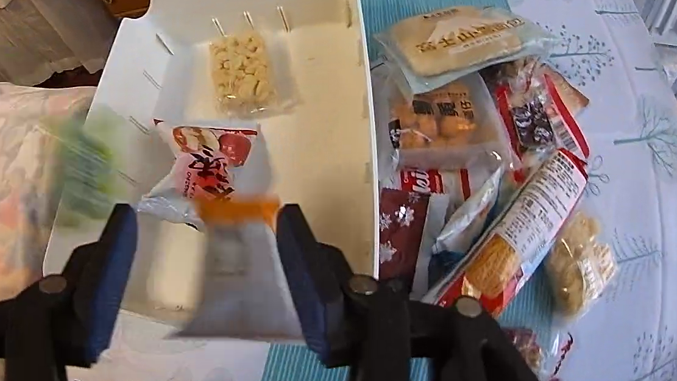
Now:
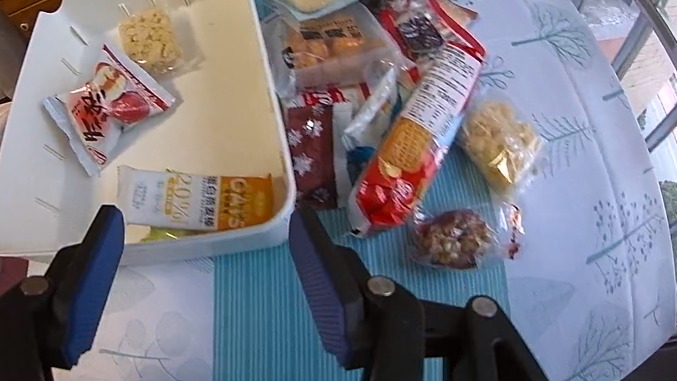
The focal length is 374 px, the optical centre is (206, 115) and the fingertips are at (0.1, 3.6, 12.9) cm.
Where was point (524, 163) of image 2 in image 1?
[594, 293]
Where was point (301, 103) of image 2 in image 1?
[398, 184]
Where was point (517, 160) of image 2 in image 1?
[588, 289]
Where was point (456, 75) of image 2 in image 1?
[560, 194]
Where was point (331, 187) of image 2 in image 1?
[407, 280]
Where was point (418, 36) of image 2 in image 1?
[530, 126]
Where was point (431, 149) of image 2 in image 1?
[516, 275]
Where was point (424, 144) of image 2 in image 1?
[510, 269]
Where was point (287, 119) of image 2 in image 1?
[381, 197]
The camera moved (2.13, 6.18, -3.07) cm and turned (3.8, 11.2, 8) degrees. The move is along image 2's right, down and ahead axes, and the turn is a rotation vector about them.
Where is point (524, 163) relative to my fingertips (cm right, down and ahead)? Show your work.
Same point in image 1: (594, 293)
Lens distortion: too large to triangulate
Estimated depth ≈ 20.2 cm
Right of the camera ≈ 23.9 cm
Down from the camera ≈ 3.6 cm
From the fingertips = (right, down, depth) - fingertips = (23.9, 3.6, 20.2) - (0.1, 3.6, 12.9) = (23.8, 0.0, 7.3) cm
Would closing now pinch that exact spot? no
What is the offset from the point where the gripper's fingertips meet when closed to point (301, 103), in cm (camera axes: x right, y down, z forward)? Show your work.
Same point in image 1: (398, 184)
Lens distortion: large, but it has little effect on this depth
With the camera's turn undone = (398, 184) rotated by (-3.8, -11.2, -8) degrees = (324, 183)
Disparity in y = 183 - 103 = 80 px
Pixels from centre = 183 - 115 = 68 px
Depth = (focal length · move down - pixels from centre · move ahead) / disparity = (374 · 6.18 - 68 · (-3.07)) / 80 = (2311.32 - (-208.76)) / 80 = 2520.08 / 80 = 31.5 cm
Right of the camera ≈ 8.2 cm
Down from the camera ≈ -1.0 cm
From the fingertips = (right, down, depth) - fingertips = (8.2, -1.0, 31.5) - (0.1, 3.6, 12.9) = (8.1, -4.6, 18.6) cm
Would closing now pinch that exact spot? no
